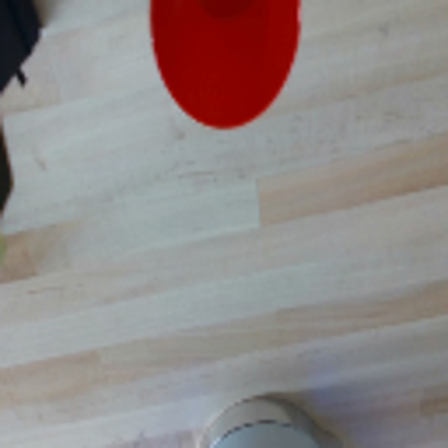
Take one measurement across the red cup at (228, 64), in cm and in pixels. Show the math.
Physical size ≈ 6.9 cm
Opposite edges: (159, 64), (292, 64)
Size in the image = 292 - 159 = 133 px
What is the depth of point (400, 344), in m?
0.408
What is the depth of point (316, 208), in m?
0.347
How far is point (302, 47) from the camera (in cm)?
29.4
